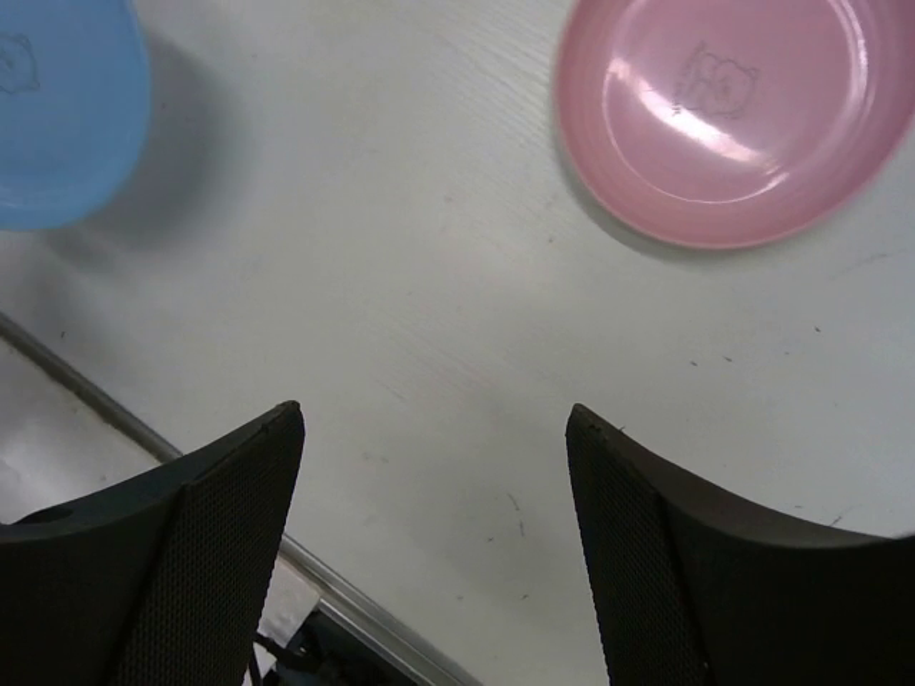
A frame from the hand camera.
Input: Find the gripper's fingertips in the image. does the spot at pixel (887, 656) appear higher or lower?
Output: The spot at pixel (887, 656) is lower in the image.
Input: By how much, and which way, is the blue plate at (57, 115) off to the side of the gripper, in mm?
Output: Best guess: 241 mm left.
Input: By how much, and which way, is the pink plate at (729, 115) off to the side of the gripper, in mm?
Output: Best guess: 177 mm right.
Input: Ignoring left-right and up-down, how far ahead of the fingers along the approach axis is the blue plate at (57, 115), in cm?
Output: About 24.4 cm.
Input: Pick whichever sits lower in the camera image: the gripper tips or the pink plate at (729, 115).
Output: The gripper tips are lower in the camera image.
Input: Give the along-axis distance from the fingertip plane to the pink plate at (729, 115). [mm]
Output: Around 258 mm to go.
